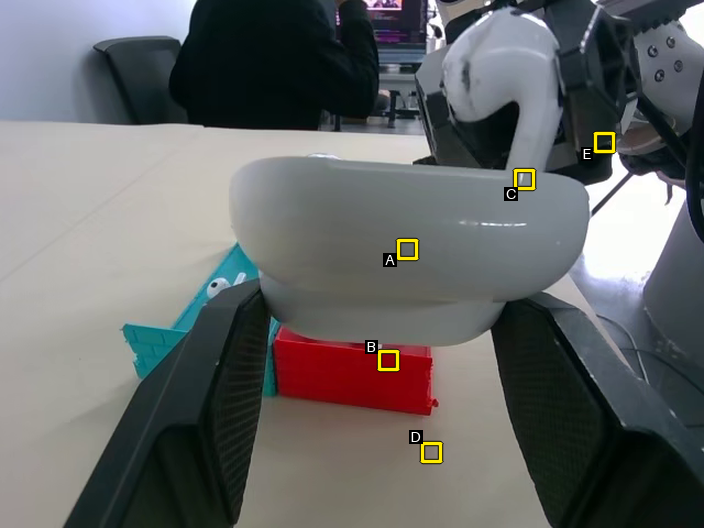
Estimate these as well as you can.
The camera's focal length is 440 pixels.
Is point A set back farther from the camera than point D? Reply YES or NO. NO
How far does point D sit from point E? 13.5 centimeters
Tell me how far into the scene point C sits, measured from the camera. 6.9 centimeters
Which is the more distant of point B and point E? point B
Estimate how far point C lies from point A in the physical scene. 2.2 centimeters
